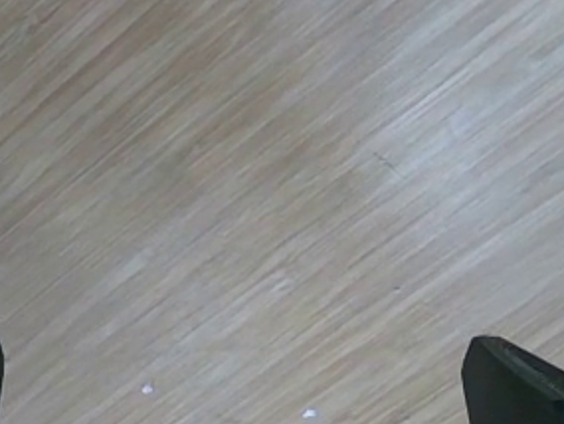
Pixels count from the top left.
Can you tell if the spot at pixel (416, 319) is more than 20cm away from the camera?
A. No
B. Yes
B
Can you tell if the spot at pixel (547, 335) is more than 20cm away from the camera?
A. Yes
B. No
A
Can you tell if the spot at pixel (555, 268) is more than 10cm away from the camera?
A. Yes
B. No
A
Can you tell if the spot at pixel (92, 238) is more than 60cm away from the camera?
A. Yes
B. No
B
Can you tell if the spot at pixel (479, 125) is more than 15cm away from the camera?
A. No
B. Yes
B
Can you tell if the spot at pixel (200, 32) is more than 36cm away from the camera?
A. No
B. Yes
A
